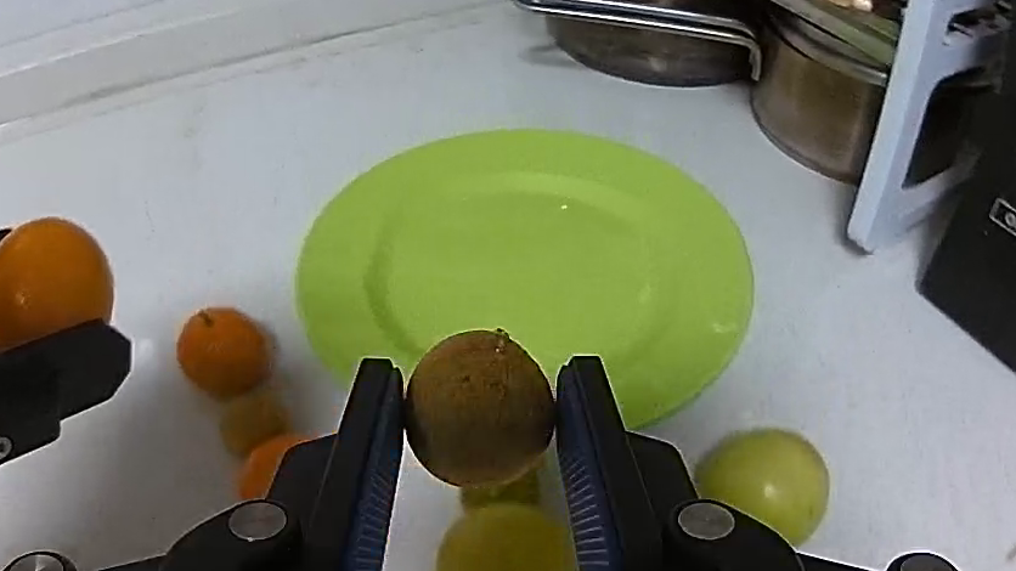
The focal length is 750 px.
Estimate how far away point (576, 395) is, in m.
0.107
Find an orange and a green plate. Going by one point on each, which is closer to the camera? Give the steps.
Orange: pixel (44, 284), depth ≈ 13.2 cm
Green plate: pixel (591, 218), depth ≈ 40.6 cm
Comparison: 13.2 < 40.6
Answer: orange
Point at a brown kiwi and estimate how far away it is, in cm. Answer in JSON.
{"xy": [481, 406], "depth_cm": 11.3}
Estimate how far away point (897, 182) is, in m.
0.339
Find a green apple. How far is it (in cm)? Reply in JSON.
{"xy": [763, 487], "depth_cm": 22.9}
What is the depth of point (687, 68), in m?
0.521
